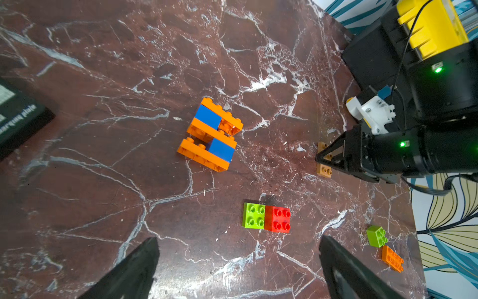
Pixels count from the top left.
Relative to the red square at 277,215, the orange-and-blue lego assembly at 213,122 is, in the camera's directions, 87 mm to the left, 118 mm up and 18 mm back.
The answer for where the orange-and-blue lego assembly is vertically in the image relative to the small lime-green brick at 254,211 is up.
